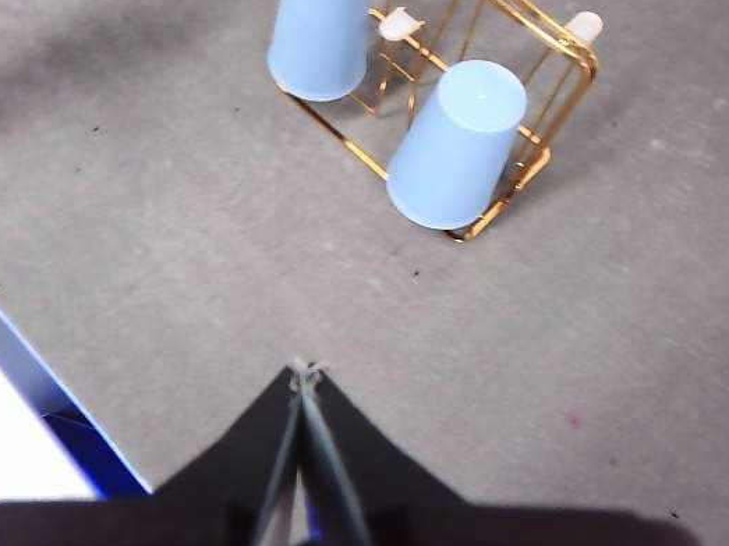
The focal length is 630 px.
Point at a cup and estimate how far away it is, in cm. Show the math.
Location: (319, 35)
Edges: (278, 11), (368, 17)
Apparent size = √((368 - 278)² + (17 - 11)²) = 90 px
Actual size ≈ 6.5 cm
Depth = focal length · actual size / apparent size = 630 · 6.5 / 90 = 45.5 cm
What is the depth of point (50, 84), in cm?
55.6
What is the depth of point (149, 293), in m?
0.487
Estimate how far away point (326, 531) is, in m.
0.099
